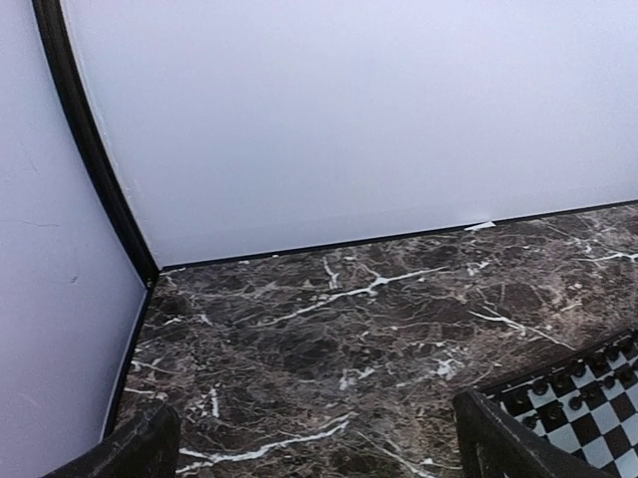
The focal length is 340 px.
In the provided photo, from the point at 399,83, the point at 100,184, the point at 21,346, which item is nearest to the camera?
the point at 21,346

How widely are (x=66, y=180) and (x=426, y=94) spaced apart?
52.3 centimetres

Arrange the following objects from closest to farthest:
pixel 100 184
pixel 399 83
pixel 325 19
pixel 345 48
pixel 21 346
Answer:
pixel 21 346, pixel 325 19, pixel 345 48, pixel 399 83, pixel 100 184

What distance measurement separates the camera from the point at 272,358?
0.395 metres

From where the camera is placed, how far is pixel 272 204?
528 millimetres

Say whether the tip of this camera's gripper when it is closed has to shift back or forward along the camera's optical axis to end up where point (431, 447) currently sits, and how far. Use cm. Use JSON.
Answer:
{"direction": "forward", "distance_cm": 18.8}

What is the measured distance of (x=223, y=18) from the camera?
0.359 meters

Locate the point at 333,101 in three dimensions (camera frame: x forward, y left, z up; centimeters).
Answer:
(43.8, -3.1, 18.8)

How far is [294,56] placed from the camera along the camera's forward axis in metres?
0.398

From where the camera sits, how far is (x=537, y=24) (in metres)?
0.365

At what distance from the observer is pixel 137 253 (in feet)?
1.771

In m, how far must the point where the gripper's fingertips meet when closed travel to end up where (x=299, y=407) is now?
0.277

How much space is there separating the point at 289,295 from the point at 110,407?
309mm

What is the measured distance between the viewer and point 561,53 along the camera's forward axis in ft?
1.275

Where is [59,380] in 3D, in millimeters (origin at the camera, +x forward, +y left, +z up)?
(309, 301, -169)

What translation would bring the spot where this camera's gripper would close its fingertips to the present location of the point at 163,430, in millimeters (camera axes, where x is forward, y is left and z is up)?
(-10, 45, -1)

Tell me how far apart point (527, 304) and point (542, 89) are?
342 mm

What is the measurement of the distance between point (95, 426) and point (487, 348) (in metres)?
0.507

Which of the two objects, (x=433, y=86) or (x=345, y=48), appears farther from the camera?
(x=433, y=86)

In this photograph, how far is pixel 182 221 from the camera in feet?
1.753

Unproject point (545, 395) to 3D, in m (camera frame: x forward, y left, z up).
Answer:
(0.277, -0.249, -0.165)

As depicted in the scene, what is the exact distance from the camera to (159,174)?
0.482 meters

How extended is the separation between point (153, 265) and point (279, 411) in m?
0.368

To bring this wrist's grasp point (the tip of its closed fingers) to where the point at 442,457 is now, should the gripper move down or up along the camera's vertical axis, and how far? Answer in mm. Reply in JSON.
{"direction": "down", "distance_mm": 157}

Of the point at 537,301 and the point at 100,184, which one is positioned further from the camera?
the point at 100,184

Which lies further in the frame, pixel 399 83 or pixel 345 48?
pixel 399 83

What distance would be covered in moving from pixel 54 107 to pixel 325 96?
38.4 centimetres
